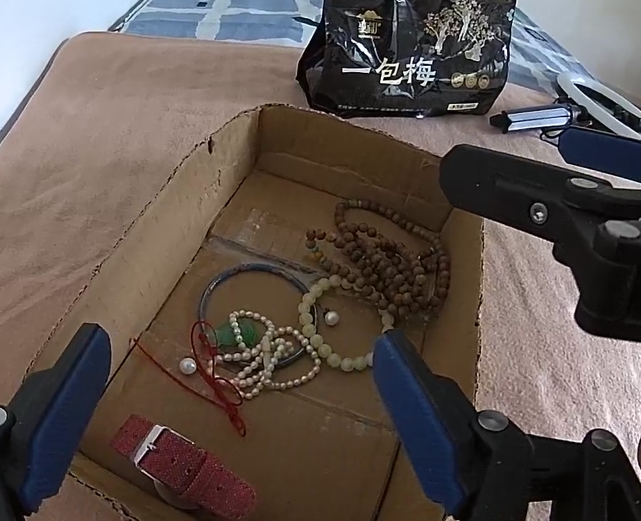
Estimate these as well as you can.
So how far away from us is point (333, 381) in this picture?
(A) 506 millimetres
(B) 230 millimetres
B
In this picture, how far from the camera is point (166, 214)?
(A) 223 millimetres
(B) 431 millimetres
A
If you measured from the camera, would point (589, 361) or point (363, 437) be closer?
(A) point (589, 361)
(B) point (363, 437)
B
